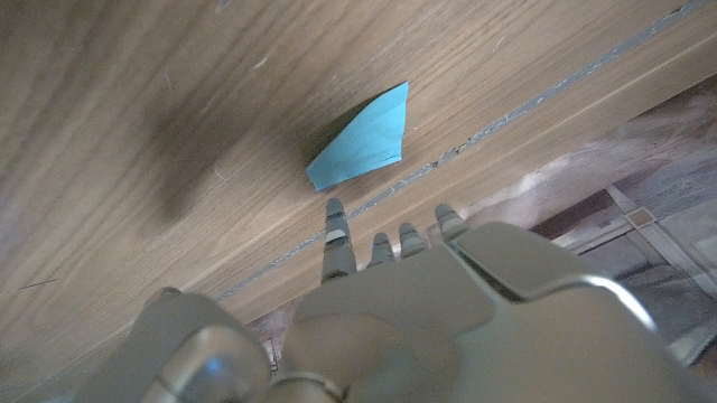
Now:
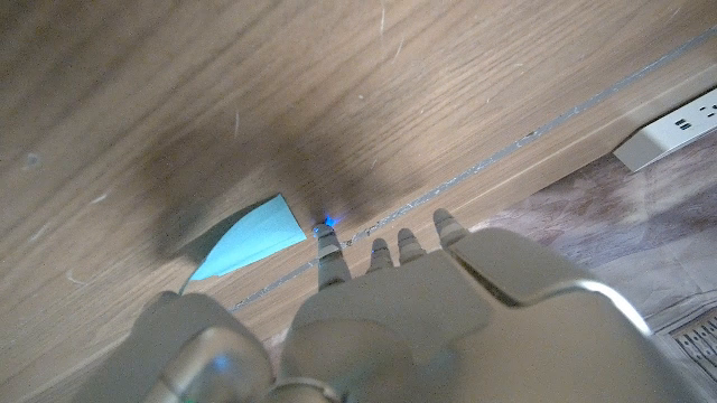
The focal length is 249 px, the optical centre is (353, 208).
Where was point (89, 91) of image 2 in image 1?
out of view
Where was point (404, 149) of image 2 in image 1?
[536, 24]
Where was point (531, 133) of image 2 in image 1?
[677, 11]
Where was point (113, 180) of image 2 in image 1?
[276, 38]
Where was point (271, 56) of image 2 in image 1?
out of view
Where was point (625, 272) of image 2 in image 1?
out of view
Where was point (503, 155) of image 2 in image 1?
[629, 47]
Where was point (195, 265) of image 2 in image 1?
[307, 171]
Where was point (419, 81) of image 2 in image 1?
out of view
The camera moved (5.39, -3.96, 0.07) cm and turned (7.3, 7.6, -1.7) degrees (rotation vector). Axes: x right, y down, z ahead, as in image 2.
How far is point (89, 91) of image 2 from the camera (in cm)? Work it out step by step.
Match in image 1: out of view, so can't triangulate
Estimated depth ≈ 7.4 cm
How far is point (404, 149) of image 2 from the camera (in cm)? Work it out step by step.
Match in image 1: (536, 24)
Lens distortion: small, but non-square pixels can throw off triangulation
Estimated depth ≈ 17.1 cm
